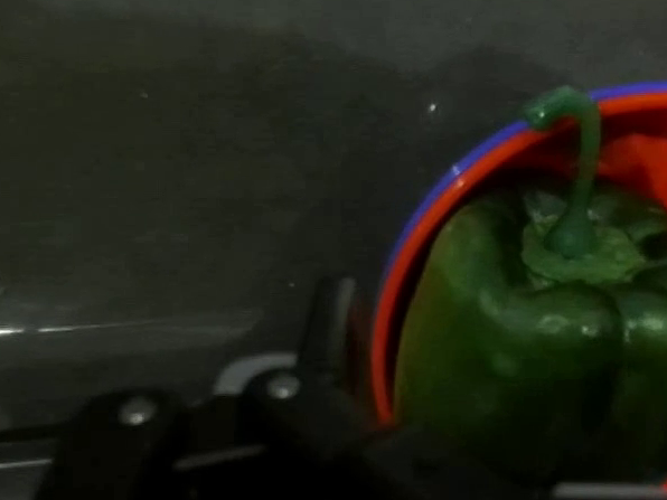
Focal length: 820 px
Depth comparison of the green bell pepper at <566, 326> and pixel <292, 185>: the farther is pixel <292, 185>.
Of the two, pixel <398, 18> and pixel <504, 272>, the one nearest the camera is pixel <504, 272>.
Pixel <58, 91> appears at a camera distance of 24.0 centimetres.
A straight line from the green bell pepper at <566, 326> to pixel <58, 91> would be 15.7 centimetres long.
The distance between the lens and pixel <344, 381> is 12.9 centimetres.
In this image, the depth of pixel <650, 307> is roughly 16.7 centimetres.
